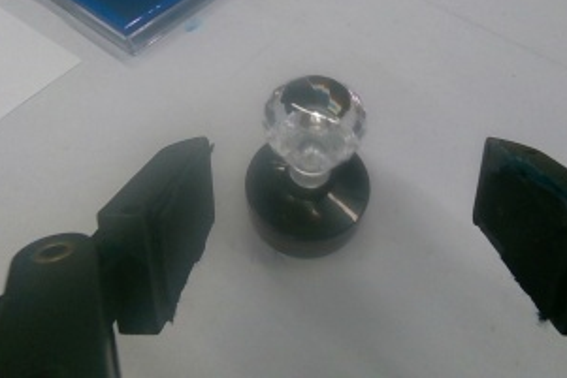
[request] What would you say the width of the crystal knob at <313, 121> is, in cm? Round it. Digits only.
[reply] 3
